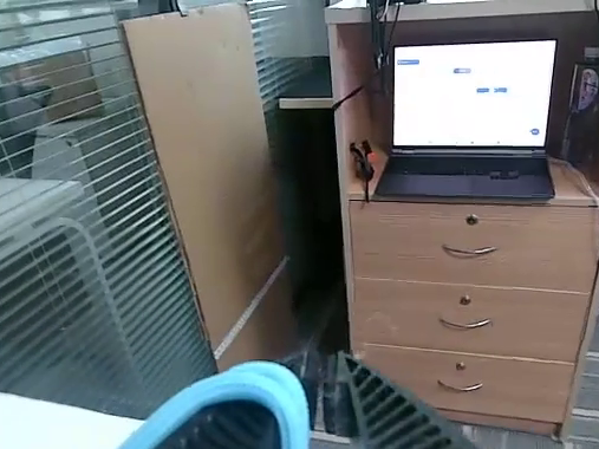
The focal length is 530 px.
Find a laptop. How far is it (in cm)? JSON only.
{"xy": [469, 101], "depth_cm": 126.3}
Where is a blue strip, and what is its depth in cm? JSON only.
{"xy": [267, 384], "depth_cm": 11.1}
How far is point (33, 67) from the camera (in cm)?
83.2
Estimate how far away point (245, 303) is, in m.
1.513
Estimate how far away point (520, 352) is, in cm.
130.7
